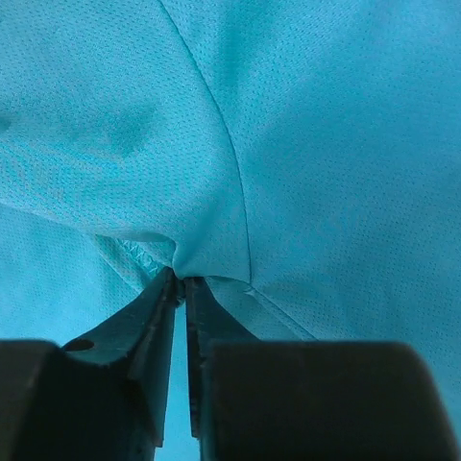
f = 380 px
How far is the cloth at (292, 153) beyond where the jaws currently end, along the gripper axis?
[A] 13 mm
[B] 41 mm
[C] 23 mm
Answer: [A] 13 mm
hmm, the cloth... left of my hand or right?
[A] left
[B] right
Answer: [B] right
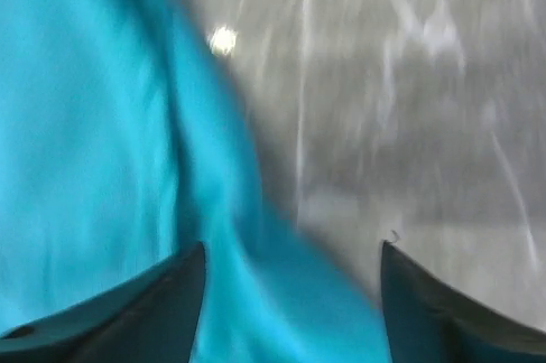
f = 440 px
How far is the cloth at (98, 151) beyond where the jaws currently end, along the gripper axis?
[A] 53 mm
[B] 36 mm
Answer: [B] 36 mm
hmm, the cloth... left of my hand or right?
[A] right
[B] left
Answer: [B] left
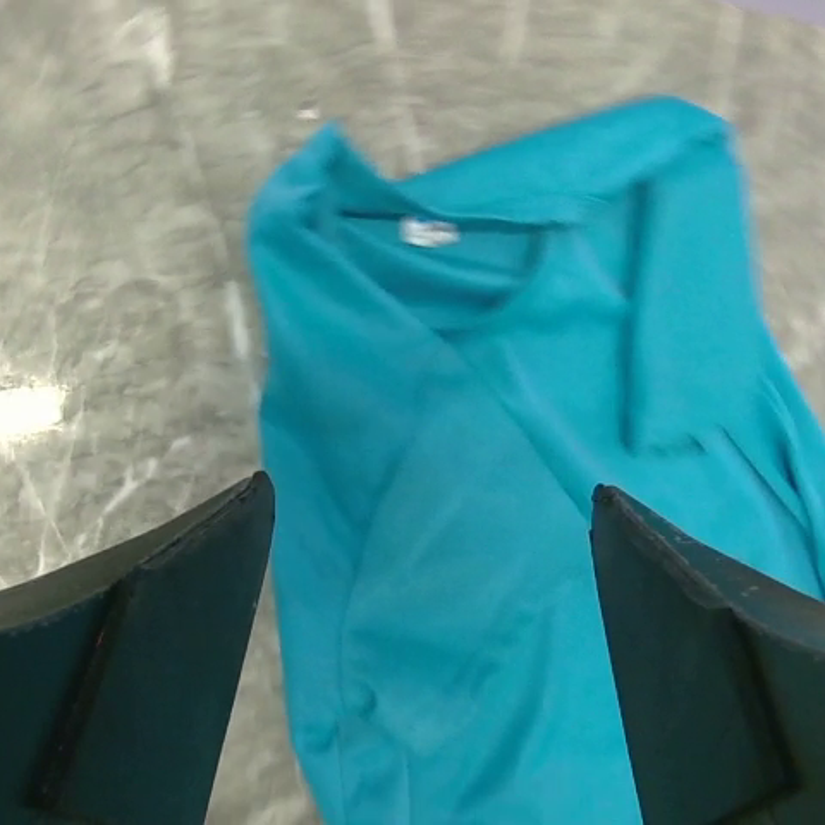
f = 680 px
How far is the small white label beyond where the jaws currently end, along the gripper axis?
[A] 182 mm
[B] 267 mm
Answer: [A] 182 mm
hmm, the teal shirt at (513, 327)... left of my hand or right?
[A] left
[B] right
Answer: [B] right
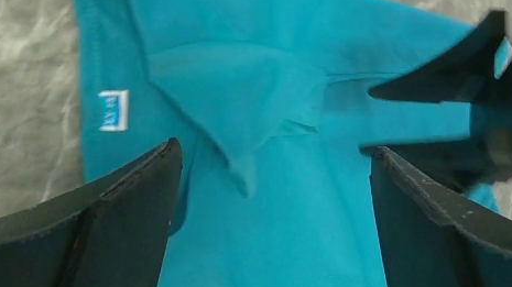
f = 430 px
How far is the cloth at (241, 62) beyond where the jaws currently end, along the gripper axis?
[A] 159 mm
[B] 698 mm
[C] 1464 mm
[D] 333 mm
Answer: [A] 159 mm
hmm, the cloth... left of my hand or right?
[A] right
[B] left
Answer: [B] left
